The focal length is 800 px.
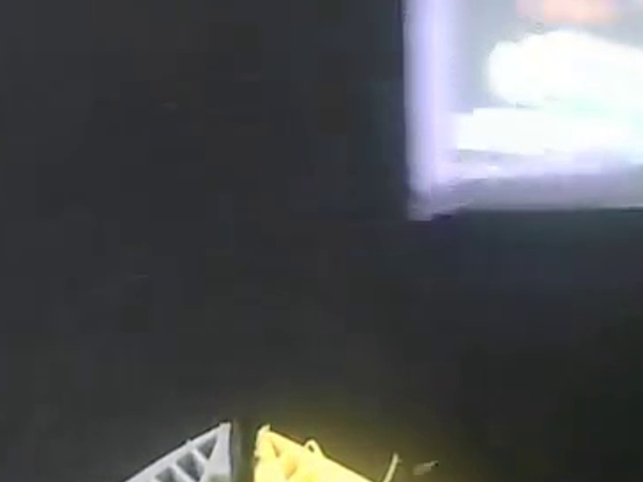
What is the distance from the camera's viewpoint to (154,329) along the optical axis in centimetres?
24.7

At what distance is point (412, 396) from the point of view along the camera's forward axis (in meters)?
0.223

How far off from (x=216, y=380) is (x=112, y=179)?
0.086 m

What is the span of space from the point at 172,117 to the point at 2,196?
0.064m

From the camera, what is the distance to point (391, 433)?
0.719ft

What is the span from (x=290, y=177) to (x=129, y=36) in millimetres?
91

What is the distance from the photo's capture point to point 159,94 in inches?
11.50

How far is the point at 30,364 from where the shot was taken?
247 millimetres

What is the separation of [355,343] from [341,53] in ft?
0.361

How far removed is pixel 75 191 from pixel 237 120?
2.39 inches

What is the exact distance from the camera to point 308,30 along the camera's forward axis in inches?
11.61

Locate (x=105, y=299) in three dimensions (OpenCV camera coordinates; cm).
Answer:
(-6.9, 1.9, 25.5)

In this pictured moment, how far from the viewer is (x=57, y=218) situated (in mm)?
273

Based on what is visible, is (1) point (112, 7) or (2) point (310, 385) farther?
(1) point (112, 7)

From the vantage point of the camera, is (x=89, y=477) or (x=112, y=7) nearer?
(x=89, y=477)

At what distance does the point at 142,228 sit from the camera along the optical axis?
0.267 metres

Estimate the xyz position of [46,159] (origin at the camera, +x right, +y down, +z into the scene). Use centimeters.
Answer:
(-9.6, -2.8, 28.5)

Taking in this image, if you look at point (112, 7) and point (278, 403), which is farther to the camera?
point (112, 7)

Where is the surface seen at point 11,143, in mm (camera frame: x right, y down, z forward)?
(-110, -34, 290)

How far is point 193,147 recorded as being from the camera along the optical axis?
0.279 m

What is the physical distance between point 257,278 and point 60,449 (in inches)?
3.01
